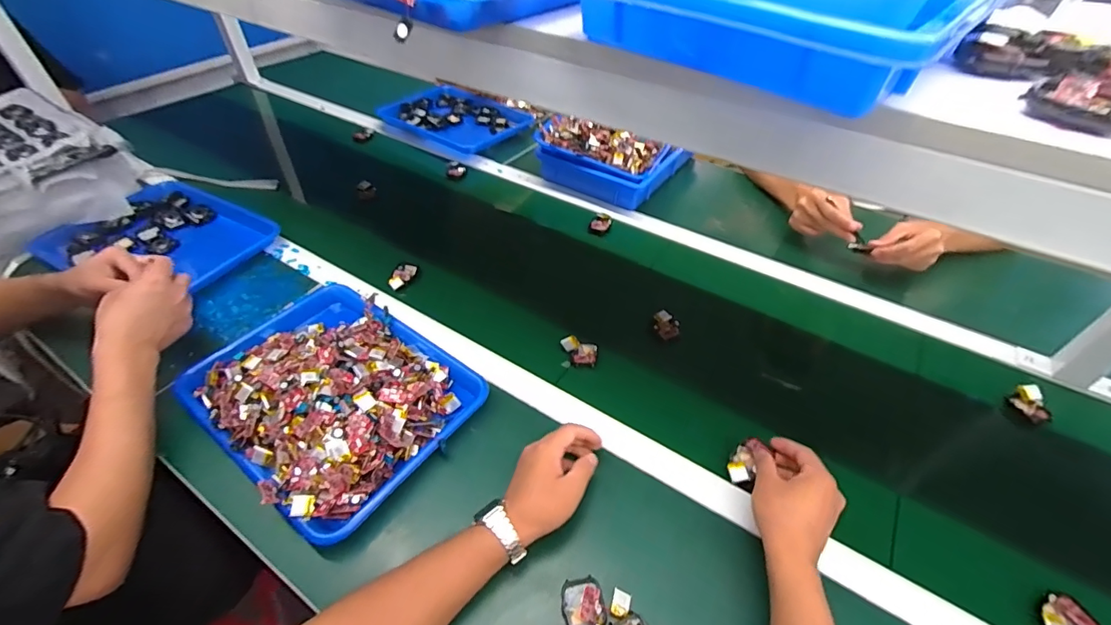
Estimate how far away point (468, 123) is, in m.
1.154
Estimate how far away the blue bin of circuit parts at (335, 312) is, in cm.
59.3
